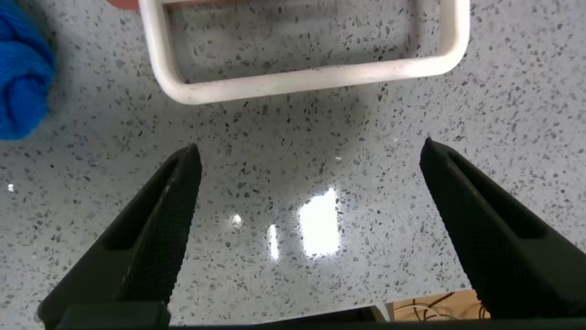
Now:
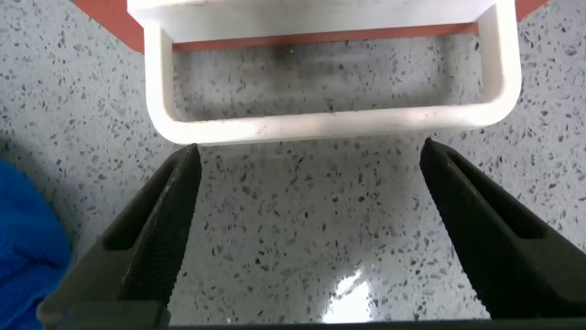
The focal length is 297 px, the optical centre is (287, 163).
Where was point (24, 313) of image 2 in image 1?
[24, 78]
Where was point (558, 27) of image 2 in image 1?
out of view
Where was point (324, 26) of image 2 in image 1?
out of view
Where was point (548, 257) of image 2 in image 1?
on the gripper
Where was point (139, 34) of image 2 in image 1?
out of view
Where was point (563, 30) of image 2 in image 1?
out of view
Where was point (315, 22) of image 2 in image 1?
out of view
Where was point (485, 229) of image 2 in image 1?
on the gripper
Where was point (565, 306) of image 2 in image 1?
on the gripper
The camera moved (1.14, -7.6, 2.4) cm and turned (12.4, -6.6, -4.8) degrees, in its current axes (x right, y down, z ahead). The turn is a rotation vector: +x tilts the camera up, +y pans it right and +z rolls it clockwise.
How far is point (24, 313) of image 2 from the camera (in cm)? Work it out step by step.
In image 1: (24, 78)
Lens distortion: small
Without the rotation = (24, 78) rotated by (-12.4, 6.6, 4.8) degrees = (93, 131)
Shift in y = 131 - 313 = -182 px
Pixels from centre = 131 - 163 = -32 px
Depth = (focal length * move down - pixels from centre * move ahead) / shift = (297 * (-7.6) - (-32) * 2.4) / (-182) = (-2257.2 - (-76.8)) / (-182) = -2180.4 / (-182) = 12.0 cm
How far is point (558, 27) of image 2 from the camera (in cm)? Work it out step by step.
In image 1: out of view, so can't triangulate
Depth ~ 16.0 cm
